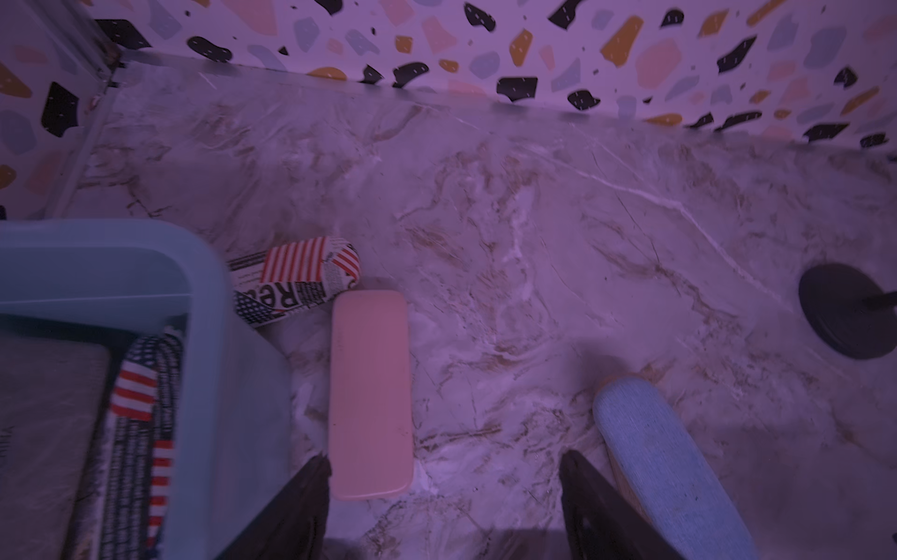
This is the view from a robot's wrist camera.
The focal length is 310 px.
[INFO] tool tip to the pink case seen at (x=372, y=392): 180 mm
